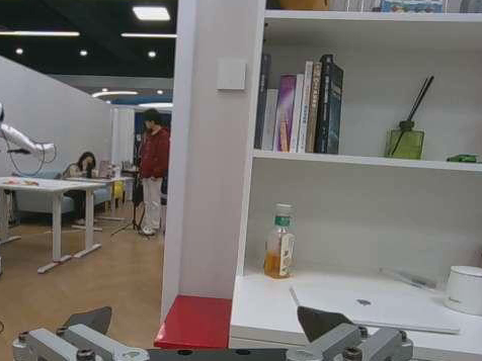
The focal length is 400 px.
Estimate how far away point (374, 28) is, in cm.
97.1
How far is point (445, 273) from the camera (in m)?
1.19
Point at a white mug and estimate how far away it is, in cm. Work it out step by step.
Position in the image: (474, 293)
Edges: (473, 313), (480, 268)
Size in pixels = sqrt((480 - 473)^2 + (313 - 268)^2) = 46 px
Physical size: about 10.0 cm
Depth = focal length * physical size / size in pixels = 400 * 10.0 / 46 = 87.0 cm
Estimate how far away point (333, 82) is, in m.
1.02
